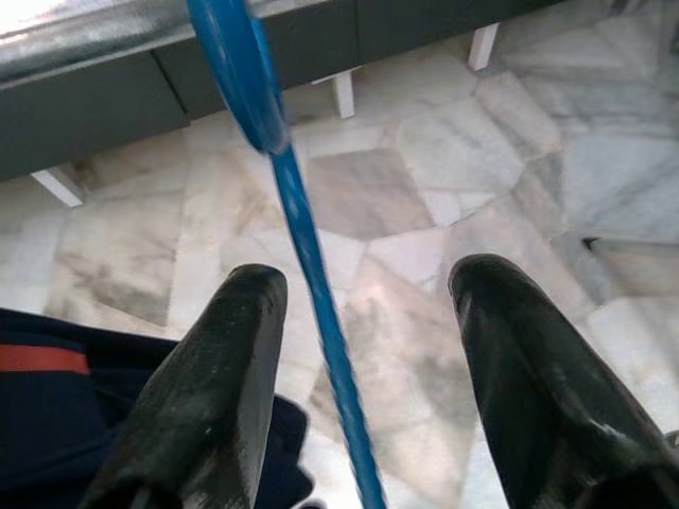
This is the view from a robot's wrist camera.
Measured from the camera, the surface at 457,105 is 1.117 m away.
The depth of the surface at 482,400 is 0.083 m.
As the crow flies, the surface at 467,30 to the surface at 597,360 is 1.008 m.
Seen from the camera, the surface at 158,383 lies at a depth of 0.060 m.
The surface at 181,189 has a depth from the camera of 1.079 m.
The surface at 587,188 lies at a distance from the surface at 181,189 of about 0.963 m.
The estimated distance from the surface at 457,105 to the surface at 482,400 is 1.145 m.
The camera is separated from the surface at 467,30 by 0.914 m.
